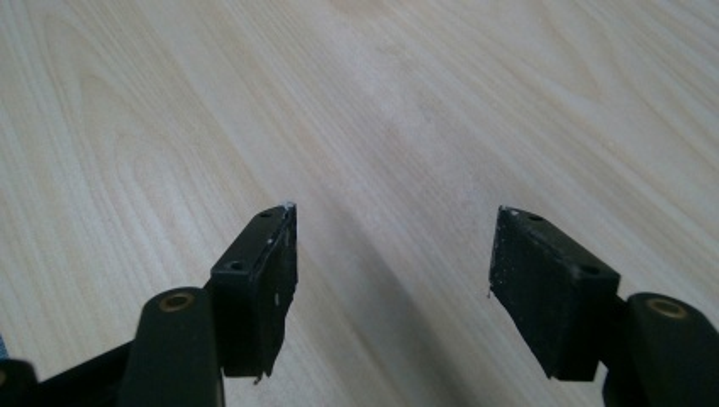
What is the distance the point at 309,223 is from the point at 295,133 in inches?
1.52

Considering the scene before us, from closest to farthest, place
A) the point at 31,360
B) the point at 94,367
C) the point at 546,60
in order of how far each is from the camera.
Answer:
the point at 94,367, the point at 31,360, the point at 546,60

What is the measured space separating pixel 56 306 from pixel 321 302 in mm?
100

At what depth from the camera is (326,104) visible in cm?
15.5

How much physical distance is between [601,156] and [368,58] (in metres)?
0.103

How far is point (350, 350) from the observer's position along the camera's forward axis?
0.421 ft

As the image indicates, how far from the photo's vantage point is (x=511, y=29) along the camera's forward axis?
0.532 feet

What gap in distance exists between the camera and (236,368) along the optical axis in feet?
0.234

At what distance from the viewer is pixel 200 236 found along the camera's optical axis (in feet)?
0.467

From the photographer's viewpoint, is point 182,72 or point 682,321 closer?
point 682,321

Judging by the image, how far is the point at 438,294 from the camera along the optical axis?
0.132 metres

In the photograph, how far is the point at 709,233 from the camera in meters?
0.134

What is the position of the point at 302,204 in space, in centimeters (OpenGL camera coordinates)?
(-2.2, 0.0, -14.4)

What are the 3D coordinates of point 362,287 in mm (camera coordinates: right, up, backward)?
(1, -31, -134)

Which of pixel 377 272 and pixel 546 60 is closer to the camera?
pixel 377 272

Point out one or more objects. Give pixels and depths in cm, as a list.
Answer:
- bare pale wooden table (382,102): 15.4 cm

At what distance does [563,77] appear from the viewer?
0.155 meters

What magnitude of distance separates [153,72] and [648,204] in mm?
213
